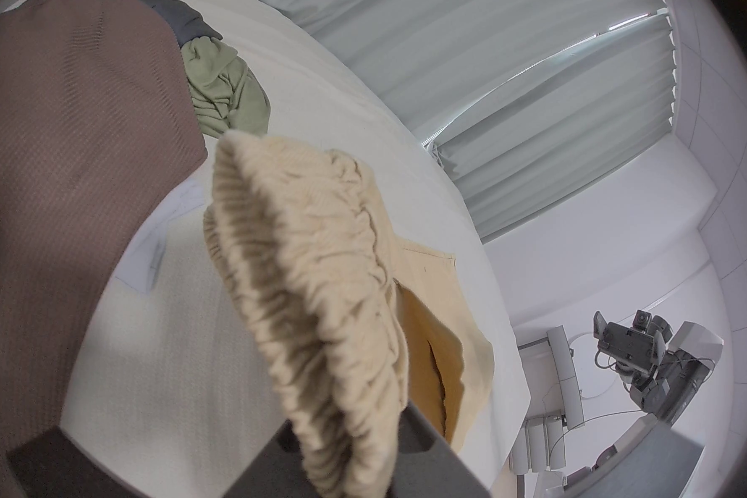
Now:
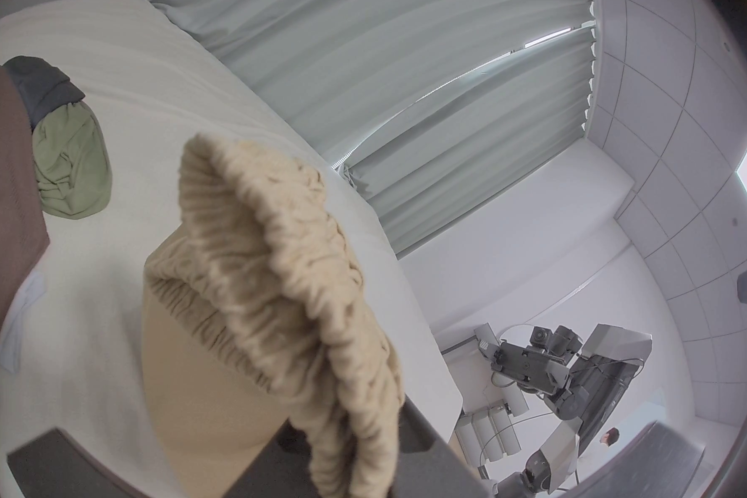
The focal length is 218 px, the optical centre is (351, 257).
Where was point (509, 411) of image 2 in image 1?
[564, 423]
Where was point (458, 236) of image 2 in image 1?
[543, 227]
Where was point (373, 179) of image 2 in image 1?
[462, 159]
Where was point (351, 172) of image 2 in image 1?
[440, 151]
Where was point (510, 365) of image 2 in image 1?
[615, 344]
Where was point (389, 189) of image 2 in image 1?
[477, 170]
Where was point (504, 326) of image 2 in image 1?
[576, 332]
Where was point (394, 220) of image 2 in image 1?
[481, 203]
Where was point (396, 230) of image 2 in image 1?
[483, 213]
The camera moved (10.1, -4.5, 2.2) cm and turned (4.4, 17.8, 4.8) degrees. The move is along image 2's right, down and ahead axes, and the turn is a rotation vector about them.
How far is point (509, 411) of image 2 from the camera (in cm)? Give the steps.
Same point in image 1: (564, 423)
Lens distortion: too large to triangulate
Estimated depth ≈ 160.9 cm
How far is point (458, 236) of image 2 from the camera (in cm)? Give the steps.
Same point in image 1: (543, 227)
Lens distortion: too large to triangulate
Estimated depth ≈ 206.3 cm
